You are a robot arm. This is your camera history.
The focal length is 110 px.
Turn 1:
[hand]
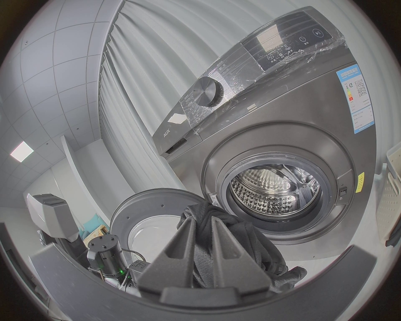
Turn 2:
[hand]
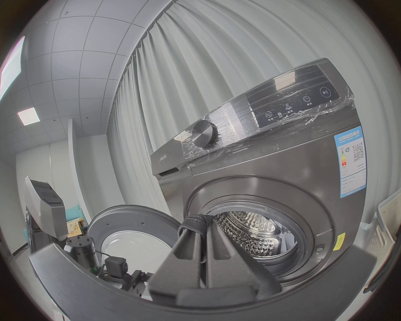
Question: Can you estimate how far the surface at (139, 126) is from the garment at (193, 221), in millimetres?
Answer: 1490 mm

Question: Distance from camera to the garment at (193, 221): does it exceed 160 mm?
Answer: No

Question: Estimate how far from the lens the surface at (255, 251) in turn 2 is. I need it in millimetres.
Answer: 393 mm

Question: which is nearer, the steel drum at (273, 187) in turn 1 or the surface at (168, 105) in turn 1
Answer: The steel drum at (273, 187) in turn 1

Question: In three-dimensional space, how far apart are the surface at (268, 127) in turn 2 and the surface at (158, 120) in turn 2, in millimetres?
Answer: 1048 mm

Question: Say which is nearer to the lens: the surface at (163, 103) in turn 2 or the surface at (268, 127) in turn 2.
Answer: The surface at (268, 127) in turn 2

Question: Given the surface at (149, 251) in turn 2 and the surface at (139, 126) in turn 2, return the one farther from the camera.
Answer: The surface at (139, 126) in turn 2

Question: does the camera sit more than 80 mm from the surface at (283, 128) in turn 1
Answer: Yes

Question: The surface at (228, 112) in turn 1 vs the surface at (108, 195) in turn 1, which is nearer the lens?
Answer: The surface at (228, 112) in turn 1

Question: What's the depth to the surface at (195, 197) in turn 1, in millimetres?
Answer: 361 mm

